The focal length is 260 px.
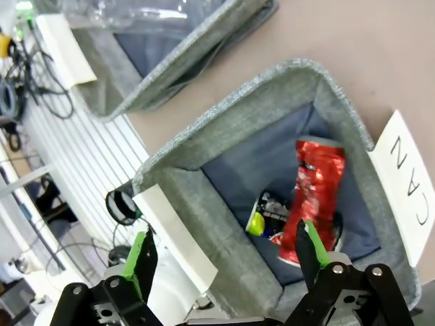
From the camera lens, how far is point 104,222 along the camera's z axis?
68.1 centimetres

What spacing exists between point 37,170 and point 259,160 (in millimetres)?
705

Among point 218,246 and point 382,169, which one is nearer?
point 382,169

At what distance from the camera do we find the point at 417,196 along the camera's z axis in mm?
197

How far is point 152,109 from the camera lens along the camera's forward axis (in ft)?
1.095

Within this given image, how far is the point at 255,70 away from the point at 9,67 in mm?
735

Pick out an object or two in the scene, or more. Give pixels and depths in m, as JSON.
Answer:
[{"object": "basket", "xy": [222, 216], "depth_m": 0.340}]

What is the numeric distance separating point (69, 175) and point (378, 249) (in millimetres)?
744

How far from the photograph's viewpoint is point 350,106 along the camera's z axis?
6.78 inches

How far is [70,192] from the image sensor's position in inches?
27.37

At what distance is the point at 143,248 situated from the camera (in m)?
0.124

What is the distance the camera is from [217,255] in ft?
1.062

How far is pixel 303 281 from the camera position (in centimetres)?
33.6

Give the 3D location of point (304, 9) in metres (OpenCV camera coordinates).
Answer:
(0.094, -0.167, 0.242)

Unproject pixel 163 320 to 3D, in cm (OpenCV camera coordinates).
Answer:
(-8.5, 24.8, 35.9)

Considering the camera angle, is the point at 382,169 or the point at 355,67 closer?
the point at 382,169

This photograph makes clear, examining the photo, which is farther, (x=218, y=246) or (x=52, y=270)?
(x=52, y=270)

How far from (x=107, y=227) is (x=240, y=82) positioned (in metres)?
0.581
